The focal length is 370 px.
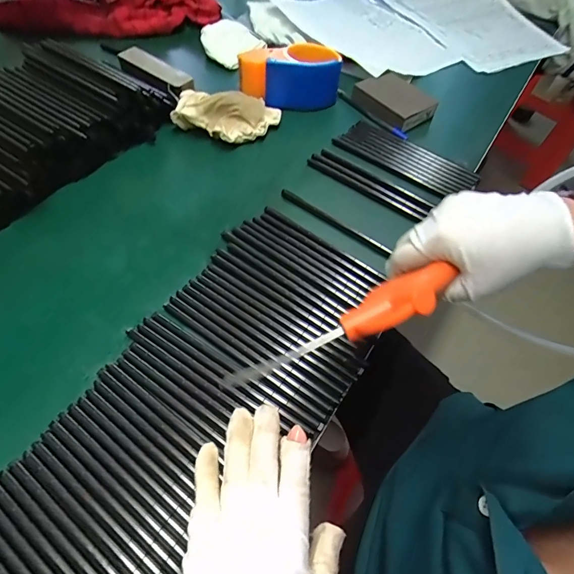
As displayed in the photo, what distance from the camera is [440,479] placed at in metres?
0.296

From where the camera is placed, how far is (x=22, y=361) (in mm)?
323

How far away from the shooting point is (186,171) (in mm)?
465

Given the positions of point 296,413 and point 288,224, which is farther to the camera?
point 288,224

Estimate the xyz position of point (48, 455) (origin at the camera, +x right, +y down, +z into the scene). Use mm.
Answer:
(-173, 122, 271)

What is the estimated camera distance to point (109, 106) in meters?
0.436

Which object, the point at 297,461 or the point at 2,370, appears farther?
the point at 2,370

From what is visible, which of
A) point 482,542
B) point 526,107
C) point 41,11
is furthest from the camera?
point 526,107

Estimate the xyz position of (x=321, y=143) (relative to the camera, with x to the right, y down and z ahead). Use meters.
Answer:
(0.045, -0.189, 0.491)

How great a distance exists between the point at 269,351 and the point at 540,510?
8.00 inches

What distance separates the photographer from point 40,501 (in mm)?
256

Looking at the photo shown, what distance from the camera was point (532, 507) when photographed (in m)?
0.205

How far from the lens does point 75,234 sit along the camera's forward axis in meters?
0.387

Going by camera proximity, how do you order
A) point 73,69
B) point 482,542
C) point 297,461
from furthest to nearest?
point 73,69, point 297,461, point 482,542

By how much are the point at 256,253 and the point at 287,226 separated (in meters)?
0.051

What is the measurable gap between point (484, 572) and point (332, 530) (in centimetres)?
9.8

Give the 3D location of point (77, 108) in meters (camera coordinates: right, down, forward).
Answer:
(-0.244, -0.208, 0.435)

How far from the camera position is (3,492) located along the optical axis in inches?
10.13

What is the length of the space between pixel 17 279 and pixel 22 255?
0.088 ft

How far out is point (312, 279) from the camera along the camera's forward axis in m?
0.364

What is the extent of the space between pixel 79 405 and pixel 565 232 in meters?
0.371

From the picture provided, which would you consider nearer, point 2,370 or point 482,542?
point 482,542

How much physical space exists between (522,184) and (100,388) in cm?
212.3
